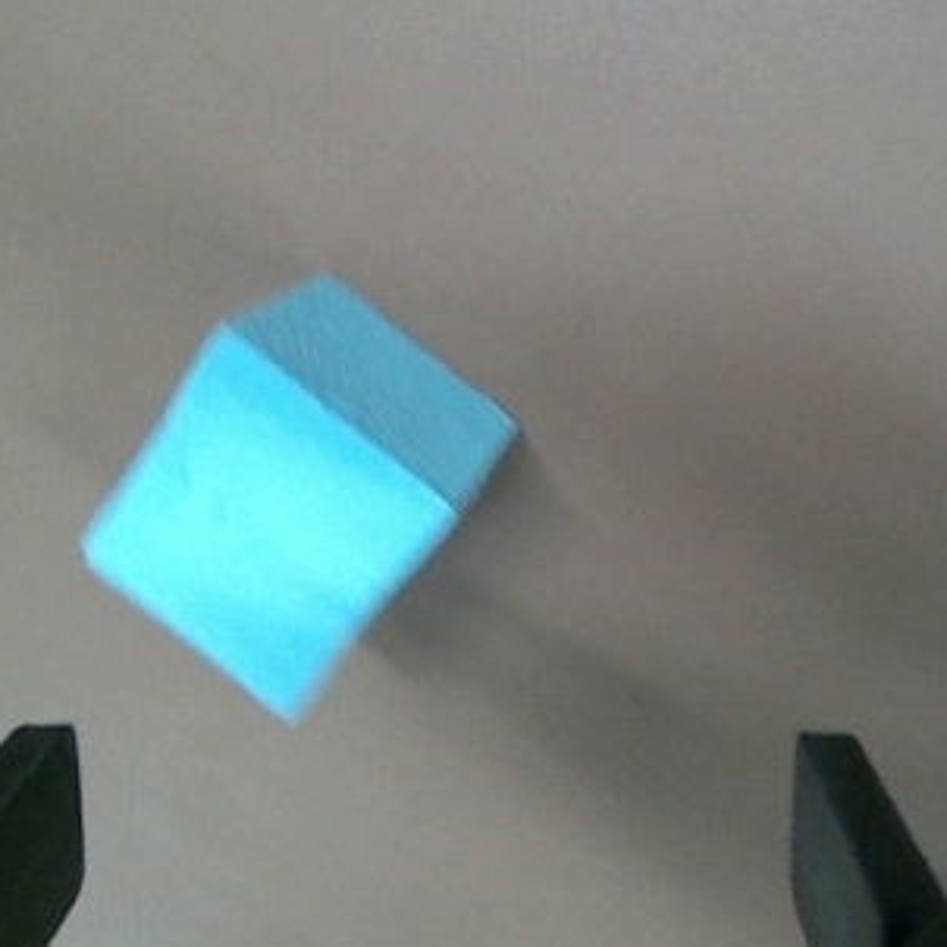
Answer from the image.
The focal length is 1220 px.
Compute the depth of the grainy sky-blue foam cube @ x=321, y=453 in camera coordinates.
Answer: Roughly 24 cm.
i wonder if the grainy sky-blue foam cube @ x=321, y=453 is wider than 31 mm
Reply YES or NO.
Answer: YES.
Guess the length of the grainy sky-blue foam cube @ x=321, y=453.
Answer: Roughly 9 cm.
